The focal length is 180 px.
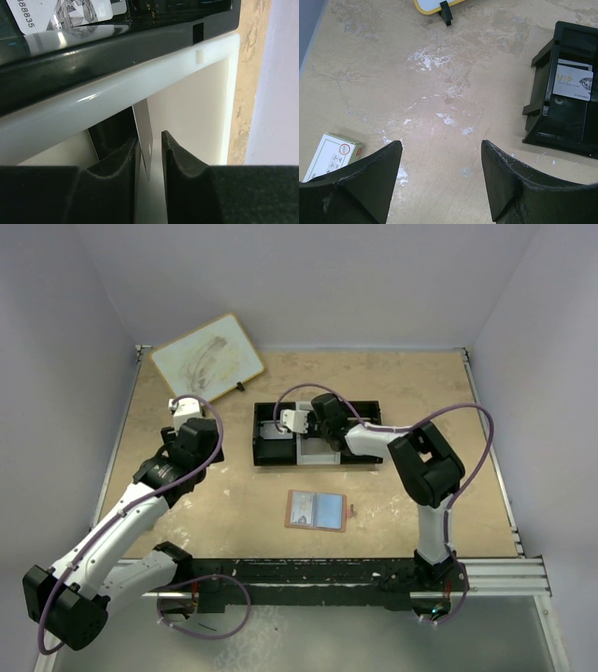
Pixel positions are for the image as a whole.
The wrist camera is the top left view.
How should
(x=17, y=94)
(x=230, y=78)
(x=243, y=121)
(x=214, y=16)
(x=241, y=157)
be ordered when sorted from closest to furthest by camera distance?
(x=17, y=94) < (x=214, y=16) < (x=230, y=78) < (x=243, y=121) < (x=241, y=157)

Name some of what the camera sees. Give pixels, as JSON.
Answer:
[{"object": "upright credit card", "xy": [145, 149]}]

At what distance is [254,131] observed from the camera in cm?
42.6

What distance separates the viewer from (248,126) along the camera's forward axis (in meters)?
0.397

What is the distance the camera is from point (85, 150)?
0.445ft

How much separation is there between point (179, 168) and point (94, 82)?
4.7 cm

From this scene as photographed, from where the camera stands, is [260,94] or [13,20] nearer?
[13,20]

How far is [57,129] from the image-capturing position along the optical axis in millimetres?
46

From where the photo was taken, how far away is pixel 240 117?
0.348 meters

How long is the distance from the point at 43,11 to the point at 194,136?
115mm

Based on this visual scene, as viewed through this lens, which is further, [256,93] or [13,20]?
[256,93]

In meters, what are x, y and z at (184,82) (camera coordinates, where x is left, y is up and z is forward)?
(-0.020, 0.020, 0.114)

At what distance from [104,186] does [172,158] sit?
4.9 centimetres

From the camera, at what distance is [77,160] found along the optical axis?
0.133 meters

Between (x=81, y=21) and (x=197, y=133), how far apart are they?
10.0 cm

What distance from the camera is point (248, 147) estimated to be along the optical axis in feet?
1.495

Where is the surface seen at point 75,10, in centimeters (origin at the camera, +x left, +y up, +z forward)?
(4.3, 5.7, 10.0)

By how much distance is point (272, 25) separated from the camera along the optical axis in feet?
1.033
